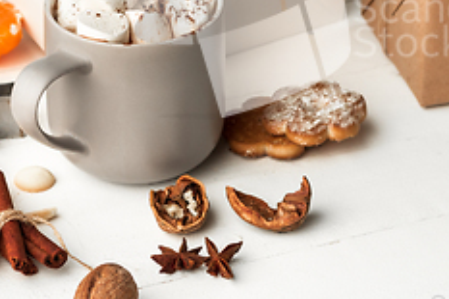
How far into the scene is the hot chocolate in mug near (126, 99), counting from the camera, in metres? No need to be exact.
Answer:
0.78 m.
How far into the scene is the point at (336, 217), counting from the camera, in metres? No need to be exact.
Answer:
0.81 m.
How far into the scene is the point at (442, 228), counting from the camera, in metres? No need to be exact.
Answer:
0.80 m.
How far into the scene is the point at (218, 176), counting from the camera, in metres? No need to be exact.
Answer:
0.83 m.
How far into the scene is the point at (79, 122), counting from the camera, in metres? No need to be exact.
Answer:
0.79 m.
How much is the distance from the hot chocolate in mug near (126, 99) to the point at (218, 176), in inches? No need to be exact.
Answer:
3 in.
